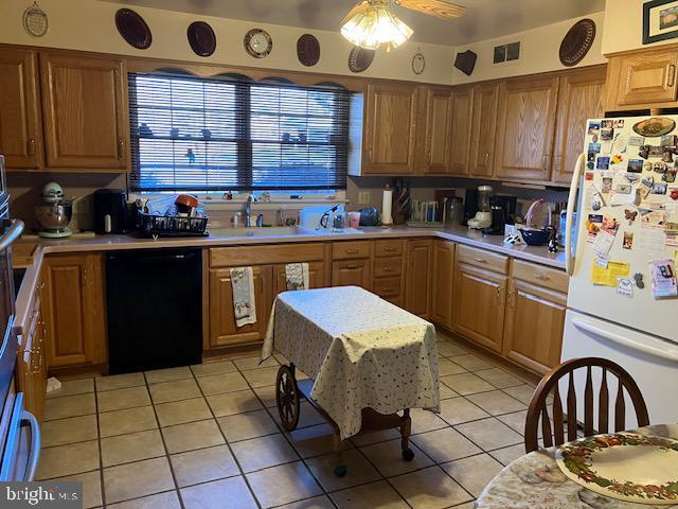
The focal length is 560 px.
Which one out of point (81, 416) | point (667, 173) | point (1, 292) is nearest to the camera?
point (1, 292)

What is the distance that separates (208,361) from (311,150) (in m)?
1.94

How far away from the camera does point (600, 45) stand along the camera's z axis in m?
3.60

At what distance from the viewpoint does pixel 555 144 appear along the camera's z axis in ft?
12.8

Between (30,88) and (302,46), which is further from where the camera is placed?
(302,46)

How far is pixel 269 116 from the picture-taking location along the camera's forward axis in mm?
4527

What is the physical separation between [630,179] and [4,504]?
9.14 ft

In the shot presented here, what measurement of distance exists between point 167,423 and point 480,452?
171cm

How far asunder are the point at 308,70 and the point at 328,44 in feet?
0.87

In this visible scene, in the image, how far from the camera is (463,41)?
4.60 metres

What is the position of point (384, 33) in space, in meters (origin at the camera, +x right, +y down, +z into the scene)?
(0.18, -0.88, 2.24)

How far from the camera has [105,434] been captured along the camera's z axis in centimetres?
298

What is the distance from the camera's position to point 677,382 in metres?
2.59

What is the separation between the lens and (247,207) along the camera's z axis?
4.52 metres

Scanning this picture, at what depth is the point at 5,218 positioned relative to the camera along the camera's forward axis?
1755 millimetres

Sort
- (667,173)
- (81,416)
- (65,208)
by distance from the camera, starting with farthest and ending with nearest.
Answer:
(65,208)
(81,416)
(667,173)

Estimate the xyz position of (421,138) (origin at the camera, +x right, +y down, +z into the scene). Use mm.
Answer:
(703, -993, 4797)

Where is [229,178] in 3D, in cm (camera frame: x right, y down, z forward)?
(-88, -61, 448)

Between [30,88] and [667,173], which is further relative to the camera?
[30,88]

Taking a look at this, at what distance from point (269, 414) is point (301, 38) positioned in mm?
2764

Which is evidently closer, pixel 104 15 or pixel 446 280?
pixel 104 15

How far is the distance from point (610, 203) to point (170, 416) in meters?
2.65

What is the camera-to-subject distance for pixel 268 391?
11.7 feet
